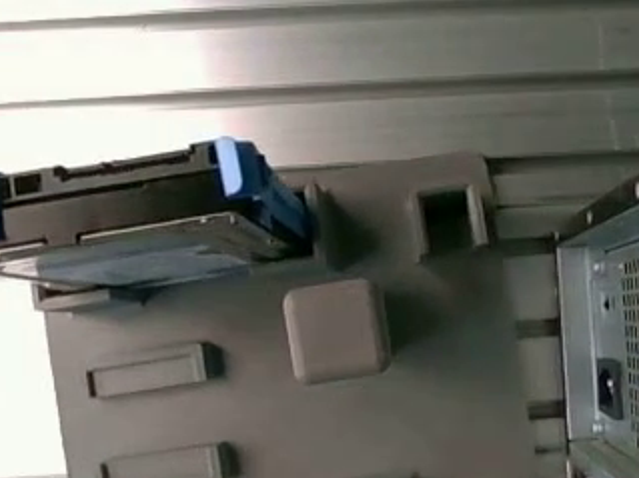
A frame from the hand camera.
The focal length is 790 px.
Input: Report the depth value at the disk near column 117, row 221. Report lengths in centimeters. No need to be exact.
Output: Approximately 24 cm
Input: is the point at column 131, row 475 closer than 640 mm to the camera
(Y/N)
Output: Y
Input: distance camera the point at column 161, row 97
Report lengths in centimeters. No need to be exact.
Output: Approximately 40 cm
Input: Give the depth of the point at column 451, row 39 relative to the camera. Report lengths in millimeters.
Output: Approximately 388 mm
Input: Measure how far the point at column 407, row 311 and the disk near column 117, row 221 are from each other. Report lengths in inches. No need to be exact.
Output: Approximately 7 in
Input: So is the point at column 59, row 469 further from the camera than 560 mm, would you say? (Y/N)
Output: N
